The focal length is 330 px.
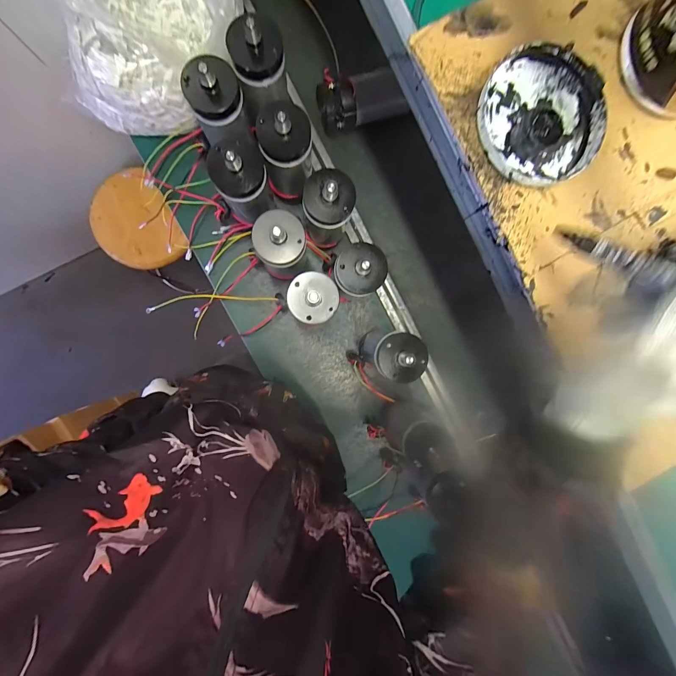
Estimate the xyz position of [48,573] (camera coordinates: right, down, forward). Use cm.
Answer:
(-14.8, 12.0, 16.8)

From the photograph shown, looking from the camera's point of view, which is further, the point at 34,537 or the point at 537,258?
the point at 537,258

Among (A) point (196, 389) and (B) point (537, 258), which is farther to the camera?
(A) point (196, 389)

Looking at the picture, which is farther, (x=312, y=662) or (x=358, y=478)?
(x=358, y=478)

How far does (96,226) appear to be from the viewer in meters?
0.943

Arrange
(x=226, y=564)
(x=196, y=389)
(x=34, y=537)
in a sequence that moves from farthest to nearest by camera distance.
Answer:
1. (x=196, y=389)
2. (x=226, y=564)
3. (x=34, y=537)

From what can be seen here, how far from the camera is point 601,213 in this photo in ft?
1.081

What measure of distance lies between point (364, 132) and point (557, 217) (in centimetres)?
51.6

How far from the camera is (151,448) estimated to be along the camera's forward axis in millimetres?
264

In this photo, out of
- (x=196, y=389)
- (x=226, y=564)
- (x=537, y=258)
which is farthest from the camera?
(x=196, y=389)

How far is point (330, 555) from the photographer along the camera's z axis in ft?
0.911

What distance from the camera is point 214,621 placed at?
18.9 centimetres

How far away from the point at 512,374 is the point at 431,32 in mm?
588

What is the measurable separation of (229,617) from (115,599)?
0.222 ft

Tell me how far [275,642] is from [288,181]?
0.629m

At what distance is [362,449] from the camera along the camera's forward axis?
29.31 inches

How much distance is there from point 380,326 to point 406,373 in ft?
0.749

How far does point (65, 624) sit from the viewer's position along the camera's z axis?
153mm

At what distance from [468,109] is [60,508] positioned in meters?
0.437

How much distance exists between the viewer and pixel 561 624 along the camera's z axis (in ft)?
2.686

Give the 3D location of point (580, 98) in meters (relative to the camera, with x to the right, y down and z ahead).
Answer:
(0.238, -0.234, 0.321)

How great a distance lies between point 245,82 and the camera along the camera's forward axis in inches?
19.71

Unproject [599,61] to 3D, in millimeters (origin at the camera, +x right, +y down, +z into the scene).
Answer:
(260, -276, 327)
